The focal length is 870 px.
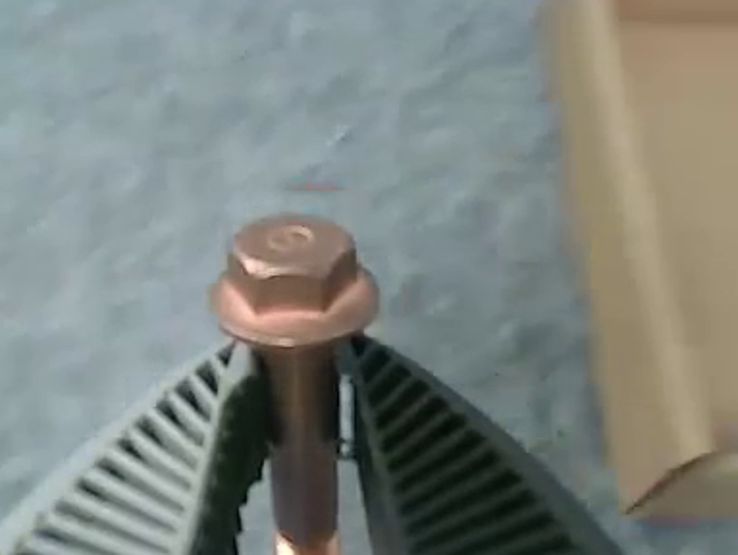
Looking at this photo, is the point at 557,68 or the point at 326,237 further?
the point at 557,68

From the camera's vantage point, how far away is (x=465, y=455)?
0.105 metres

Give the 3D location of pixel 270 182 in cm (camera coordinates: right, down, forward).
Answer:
(-3.2, -3.1, 27.9)

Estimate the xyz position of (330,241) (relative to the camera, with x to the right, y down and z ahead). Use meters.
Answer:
(-0.005, -0.005, 0.119)

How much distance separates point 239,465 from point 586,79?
16.7 centimetres

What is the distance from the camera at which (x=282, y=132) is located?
29.1 centimetres

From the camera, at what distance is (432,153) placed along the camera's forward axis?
281 mm

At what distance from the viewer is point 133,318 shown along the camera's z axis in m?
0.253

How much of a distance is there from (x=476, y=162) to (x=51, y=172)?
5.42 inches

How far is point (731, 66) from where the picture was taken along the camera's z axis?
0.296m

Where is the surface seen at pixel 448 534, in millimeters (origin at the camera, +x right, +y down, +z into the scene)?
(8, 28, 94)

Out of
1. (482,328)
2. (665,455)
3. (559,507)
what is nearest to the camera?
(559,507)

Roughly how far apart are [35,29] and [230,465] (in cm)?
26.0

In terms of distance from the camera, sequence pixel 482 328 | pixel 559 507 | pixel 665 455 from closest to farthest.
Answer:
1. pixel 559 507
2. pixel 665 455
3. pixel 482 328

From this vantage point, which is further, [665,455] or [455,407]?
[665,455]

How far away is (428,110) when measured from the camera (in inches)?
11.47

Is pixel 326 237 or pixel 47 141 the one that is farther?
pixel 47 141

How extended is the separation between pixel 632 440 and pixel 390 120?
139mm

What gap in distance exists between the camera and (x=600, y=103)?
0.738 ft

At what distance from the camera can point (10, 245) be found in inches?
10.47

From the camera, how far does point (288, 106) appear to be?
0.975 feet

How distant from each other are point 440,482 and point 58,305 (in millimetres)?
184

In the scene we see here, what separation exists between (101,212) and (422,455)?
195mm
